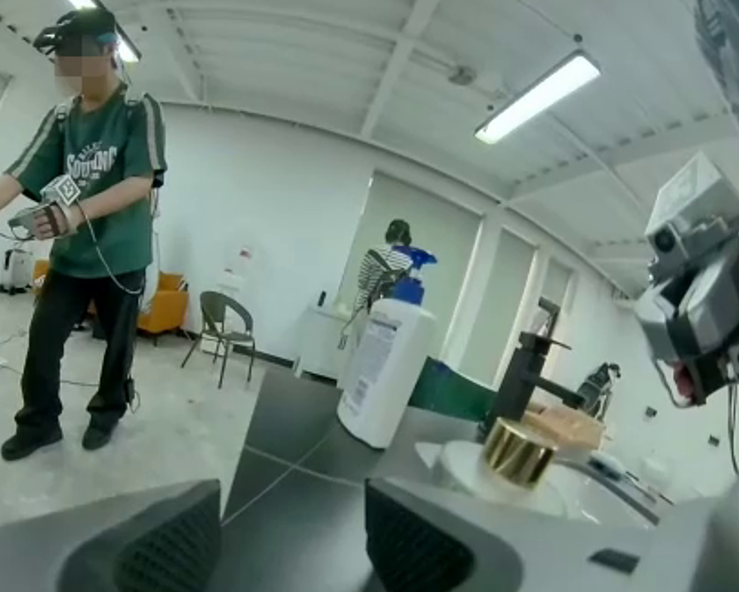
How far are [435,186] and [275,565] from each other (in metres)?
3.632

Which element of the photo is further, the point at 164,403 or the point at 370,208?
the point at 370,208

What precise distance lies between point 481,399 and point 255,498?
10.556 ft

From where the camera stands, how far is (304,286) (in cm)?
289.9

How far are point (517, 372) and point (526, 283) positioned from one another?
154.65 inches

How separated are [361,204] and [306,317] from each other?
1372mm

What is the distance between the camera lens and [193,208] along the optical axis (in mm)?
2561

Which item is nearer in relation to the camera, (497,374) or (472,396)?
(472,396)

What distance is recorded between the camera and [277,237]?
2813mm

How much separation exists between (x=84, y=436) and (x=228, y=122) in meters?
3.263

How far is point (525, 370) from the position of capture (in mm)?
408

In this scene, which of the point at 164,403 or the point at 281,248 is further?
the point at 281,248

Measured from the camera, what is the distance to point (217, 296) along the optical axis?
200.5 cm

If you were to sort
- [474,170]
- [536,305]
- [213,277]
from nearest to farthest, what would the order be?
1. [213,277]
2. [474,170]
3. [536,305]

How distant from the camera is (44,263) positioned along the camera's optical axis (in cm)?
162.8

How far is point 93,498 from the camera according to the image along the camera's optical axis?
1.498 ft

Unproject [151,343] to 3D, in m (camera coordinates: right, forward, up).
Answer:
(-1.934, 1.953, -0.369)

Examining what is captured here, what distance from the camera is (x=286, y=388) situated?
1.036ft

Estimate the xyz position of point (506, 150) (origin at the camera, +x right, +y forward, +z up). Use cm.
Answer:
(140.8, 269.3, 146.0)

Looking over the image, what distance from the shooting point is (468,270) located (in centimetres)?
355.5

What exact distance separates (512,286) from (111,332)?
13.638 ft

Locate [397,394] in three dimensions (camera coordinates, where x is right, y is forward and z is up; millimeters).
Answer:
(29, 250, -90)

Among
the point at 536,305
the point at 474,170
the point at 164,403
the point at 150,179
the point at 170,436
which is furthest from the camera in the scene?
the point at 536,305
